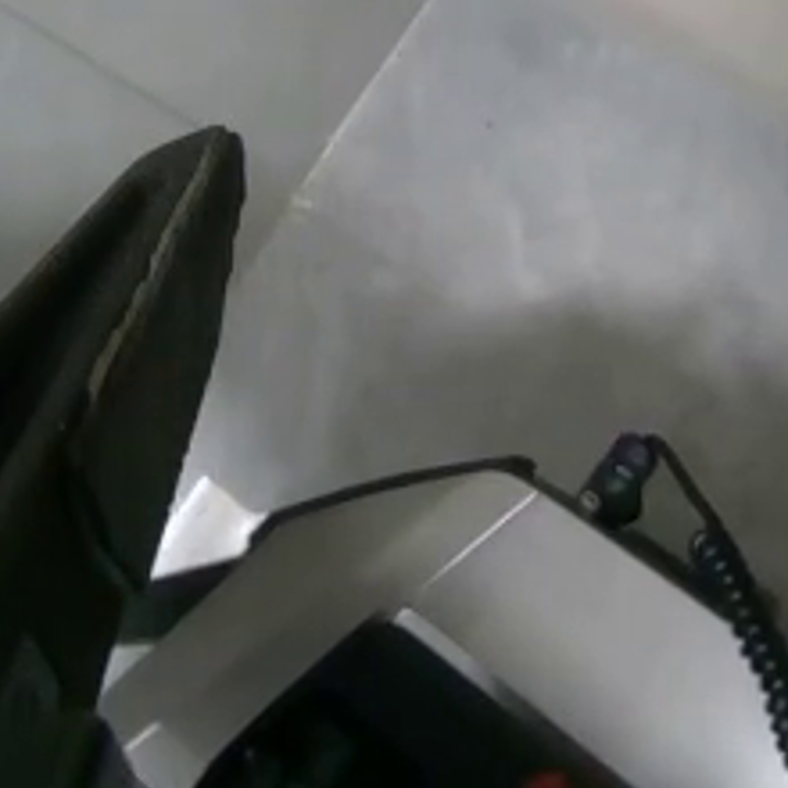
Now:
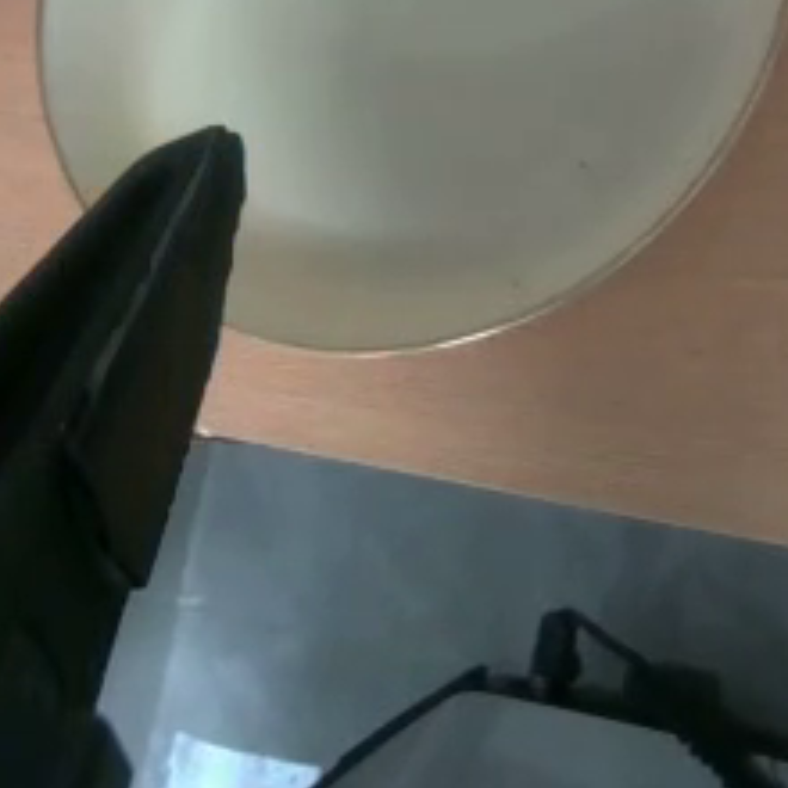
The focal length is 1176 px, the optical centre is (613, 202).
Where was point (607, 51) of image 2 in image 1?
out of view
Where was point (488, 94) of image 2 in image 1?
out of view
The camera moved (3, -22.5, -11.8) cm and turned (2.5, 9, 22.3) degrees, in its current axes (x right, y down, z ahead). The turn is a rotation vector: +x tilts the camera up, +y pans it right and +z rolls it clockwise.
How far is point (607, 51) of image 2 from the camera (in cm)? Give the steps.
In image 1: out of view, so can't triangulate
Estimated depth ≈ 24.3 cm
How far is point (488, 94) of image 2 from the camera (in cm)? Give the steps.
In image 1: out of view, so can't triangulate
Estimated depth ≈ 24.7 cm
